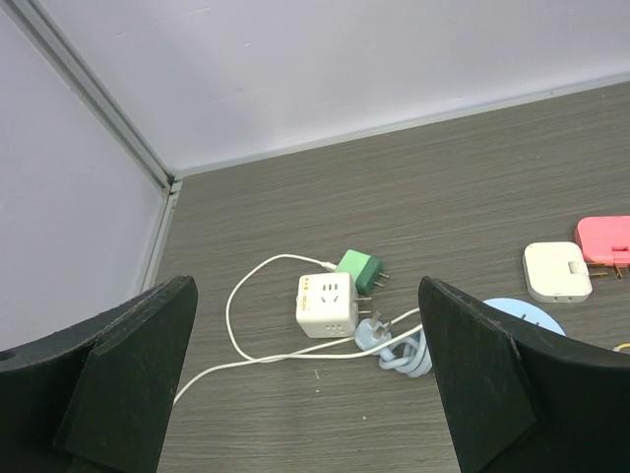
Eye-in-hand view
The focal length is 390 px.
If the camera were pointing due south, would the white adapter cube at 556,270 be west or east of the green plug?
west

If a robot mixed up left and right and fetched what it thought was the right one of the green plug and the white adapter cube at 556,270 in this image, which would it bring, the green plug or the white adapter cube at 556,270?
the green plug

